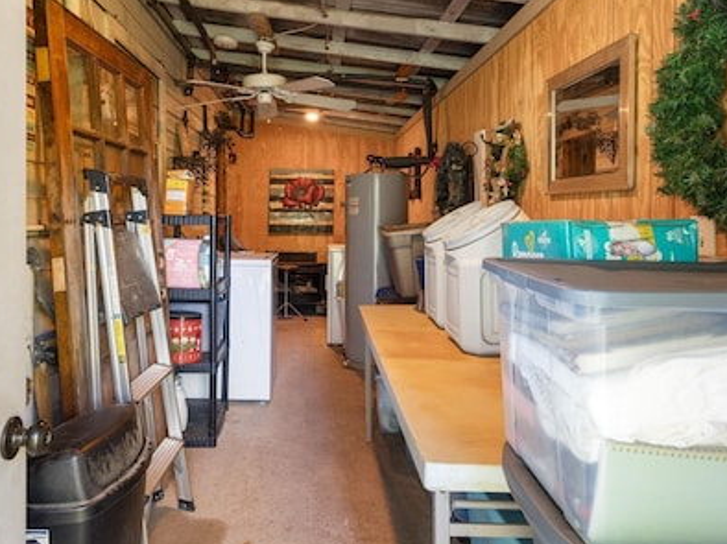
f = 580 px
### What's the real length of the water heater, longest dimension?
approx. 1.52 m

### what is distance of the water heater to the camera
approx. 4.45 m

